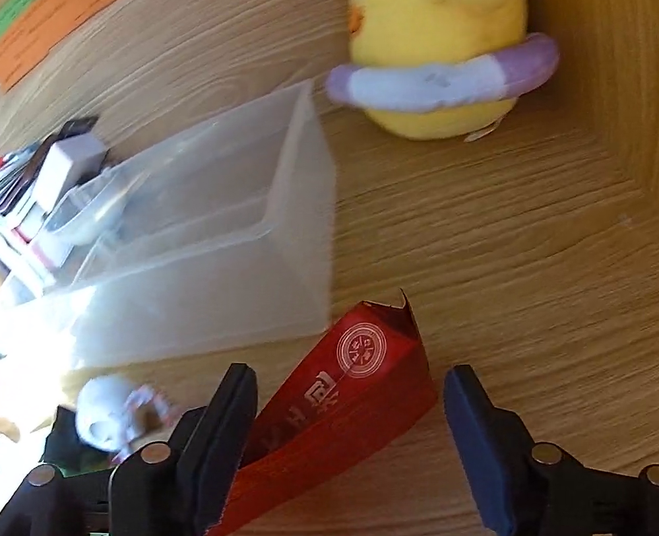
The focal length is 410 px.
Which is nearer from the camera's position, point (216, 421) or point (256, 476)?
point (216, 421)

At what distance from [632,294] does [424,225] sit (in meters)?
0.12

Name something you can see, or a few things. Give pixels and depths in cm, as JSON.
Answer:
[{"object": "yellow chick plush", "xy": [435, 14], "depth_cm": 18.6}, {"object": "red packet", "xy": [349, 404], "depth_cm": 11.9}]

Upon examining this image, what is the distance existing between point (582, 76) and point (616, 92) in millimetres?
40

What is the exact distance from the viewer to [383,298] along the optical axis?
201 mm

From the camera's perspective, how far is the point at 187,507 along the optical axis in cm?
6.5

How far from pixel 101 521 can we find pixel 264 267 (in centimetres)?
11.8

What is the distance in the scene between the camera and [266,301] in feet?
0.61

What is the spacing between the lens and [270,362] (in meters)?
0.20

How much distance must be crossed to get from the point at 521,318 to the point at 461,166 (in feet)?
0.41

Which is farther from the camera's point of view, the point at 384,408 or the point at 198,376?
the point at 198,376

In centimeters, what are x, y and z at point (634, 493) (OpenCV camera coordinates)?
(6.2, 4.7, 5.7)

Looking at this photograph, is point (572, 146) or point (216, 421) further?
point (572, 146)

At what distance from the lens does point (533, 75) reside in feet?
0.61

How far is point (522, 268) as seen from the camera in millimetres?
180

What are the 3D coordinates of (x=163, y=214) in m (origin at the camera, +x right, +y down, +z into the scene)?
(-0.148, -0.047, 0.342)

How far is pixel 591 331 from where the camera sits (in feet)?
0.47

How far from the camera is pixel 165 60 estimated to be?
1.131ft
